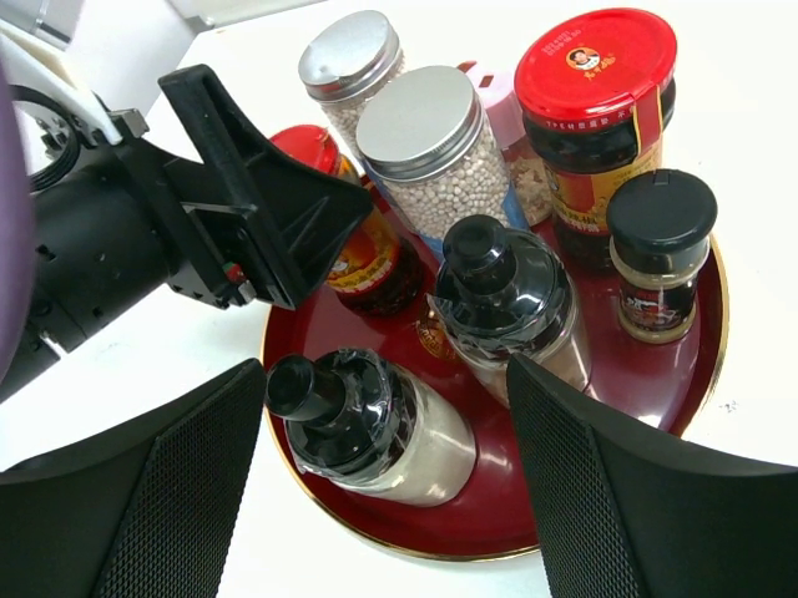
[INFO] approach-axis distance from the jaw tips to the red-lidded jar at (594, 81): 12 cm
[INFO] the small black-capped jar at (663, 211) L-R distance from jaws: right 11 cm
[INFO] fingers closest to the black-topped bottle at (369, 429) or the dark red plate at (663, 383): the black-topped bottle
